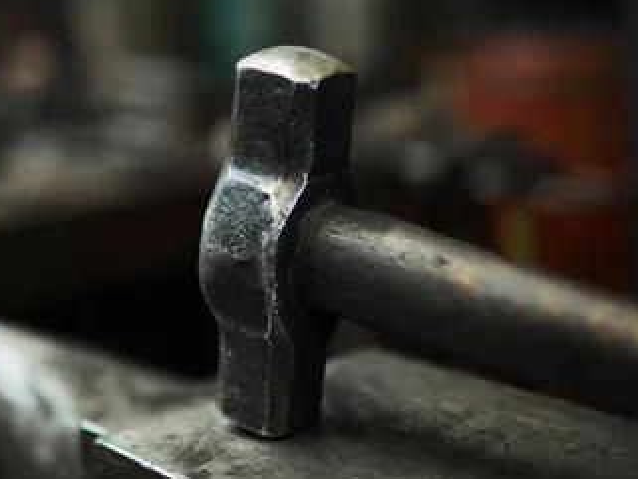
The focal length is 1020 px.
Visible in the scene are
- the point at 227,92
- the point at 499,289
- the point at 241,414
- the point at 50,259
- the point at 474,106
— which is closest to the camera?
the point at 499,289

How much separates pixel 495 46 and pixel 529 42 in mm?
73

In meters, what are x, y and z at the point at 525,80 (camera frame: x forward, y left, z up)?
(1.58, -0.32, 0.24)

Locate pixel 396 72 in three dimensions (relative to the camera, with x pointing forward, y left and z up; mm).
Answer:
(2398, -181, 392)

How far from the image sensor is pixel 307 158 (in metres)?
0.43

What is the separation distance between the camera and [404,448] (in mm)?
441

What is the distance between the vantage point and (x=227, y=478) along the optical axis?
1.34ft

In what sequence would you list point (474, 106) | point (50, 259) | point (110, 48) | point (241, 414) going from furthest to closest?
1. point (110, 48)
2. point (474, 106)
3. point (50, 259)
4. point (241, 414)

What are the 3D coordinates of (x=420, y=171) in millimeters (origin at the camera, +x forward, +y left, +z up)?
(1301, -128, 86)

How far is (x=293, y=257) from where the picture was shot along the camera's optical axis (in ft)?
1.41

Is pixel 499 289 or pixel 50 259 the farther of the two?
pixel 50 259

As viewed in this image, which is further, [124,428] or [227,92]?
[227,92]

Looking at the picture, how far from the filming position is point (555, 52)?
1.58 meters

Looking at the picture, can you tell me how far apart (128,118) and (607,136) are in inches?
35.0

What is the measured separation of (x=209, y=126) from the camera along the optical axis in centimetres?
200

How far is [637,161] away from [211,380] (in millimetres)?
902

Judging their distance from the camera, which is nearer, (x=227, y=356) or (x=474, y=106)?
(x=227, y=356)

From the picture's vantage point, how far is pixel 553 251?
1.40m

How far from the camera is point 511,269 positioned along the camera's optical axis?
39 centimetres

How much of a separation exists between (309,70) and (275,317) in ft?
0.34

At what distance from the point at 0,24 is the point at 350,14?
2.06 metres

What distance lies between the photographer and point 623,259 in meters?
1.46

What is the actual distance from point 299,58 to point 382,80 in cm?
192
